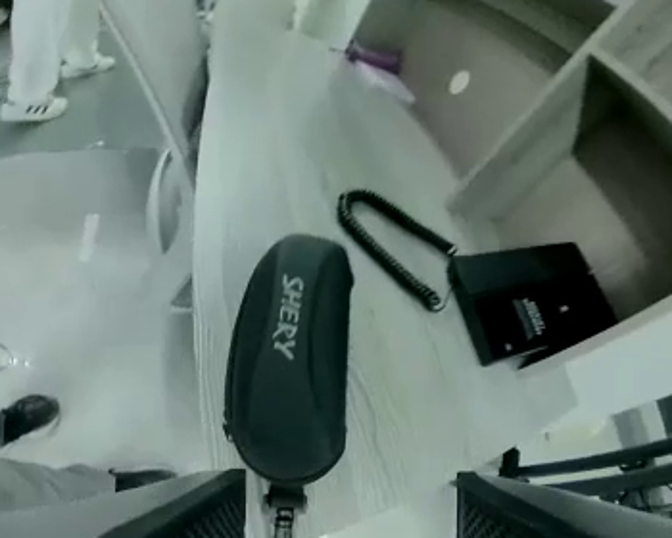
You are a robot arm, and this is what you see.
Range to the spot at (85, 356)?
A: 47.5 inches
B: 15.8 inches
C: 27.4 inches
C
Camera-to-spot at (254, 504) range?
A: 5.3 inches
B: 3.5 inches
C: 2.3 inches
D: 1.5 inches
A
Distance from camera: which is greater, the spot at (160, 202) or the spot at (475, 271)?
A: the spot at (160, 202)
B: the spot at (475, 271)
A
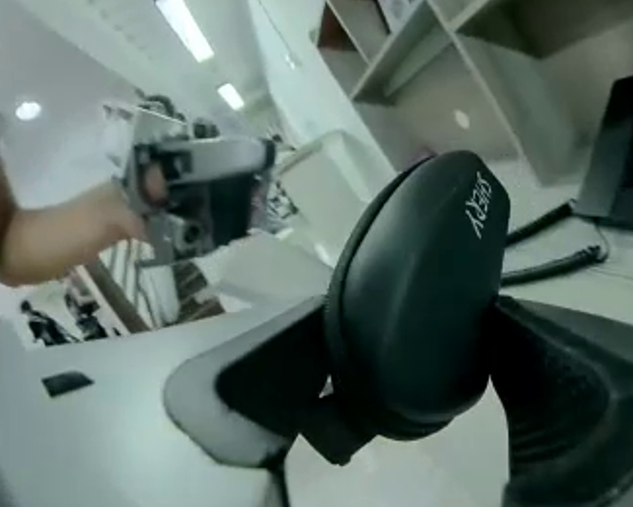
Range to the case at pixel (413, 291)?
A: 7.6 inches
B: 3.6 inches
B
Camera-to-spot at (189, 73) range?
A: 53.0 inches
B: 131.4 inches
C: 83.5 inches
B
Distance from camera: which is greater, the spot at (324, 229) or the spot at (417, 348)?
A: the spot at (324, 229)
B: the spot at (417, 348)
A
